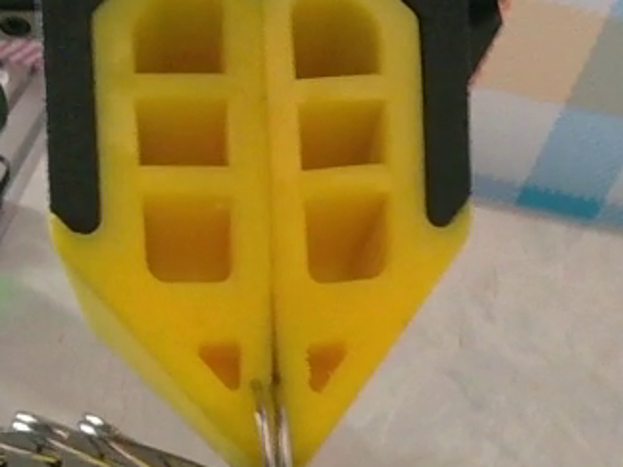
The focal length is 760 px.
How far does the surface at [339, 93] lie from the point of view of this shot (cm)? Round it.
The depth is 9 cm.
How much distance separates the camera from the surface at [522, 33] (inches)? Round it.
Depth: 27 in.
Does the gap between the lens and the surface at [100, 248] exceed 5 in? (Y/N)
N
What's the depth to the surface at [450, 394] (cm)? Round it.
About 46 cm from the camera.
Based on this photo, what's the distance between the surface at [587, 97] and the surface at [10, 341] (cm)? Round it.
Somewhere around 56 cm.
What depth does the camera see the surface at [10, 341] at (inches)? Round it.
Estimated at 16 in.
